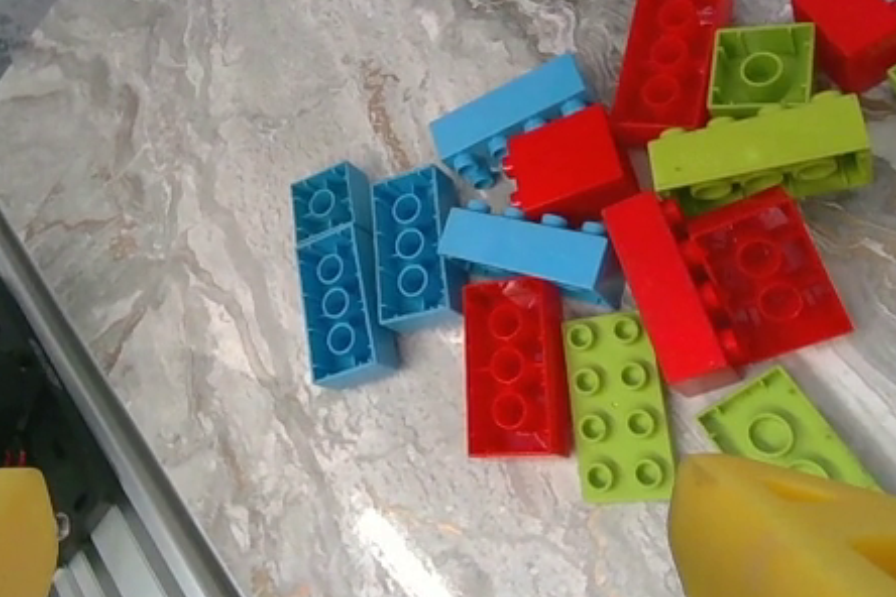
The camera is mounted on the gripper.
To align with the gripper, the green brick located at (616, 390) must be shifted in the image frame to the left.
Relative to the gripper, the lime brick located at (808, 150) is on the right.
